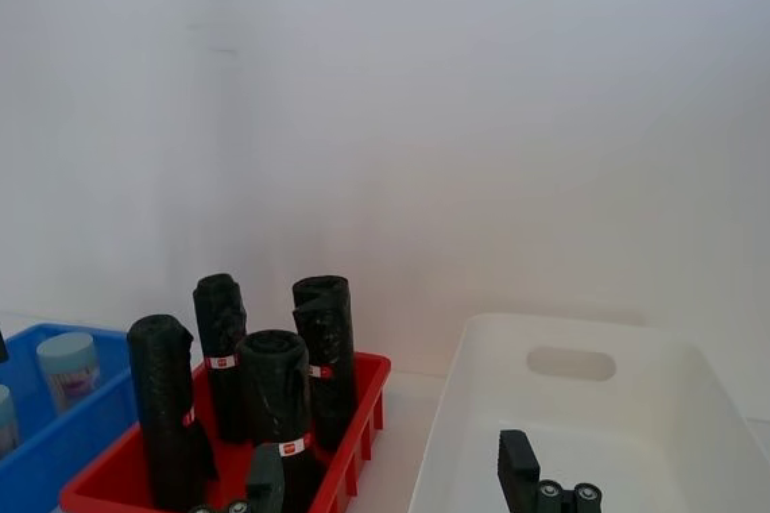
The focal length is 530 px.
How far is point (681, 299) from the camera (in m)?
0.510
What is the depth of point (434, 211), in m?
0.545
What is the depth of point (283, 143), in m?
0.563
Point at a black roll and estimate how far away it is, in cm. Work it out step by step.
Location: (181, 463)
Opposite edges: (139, 419), (193, 410)
Span in the image = √((193 - 139)² + (419 - 410)²) = 55 px
Actual span ≈ 3.8 cm
Distance = focal length × actual span / span in the image = 530 × 3.8 / 55 = 36.6 cm
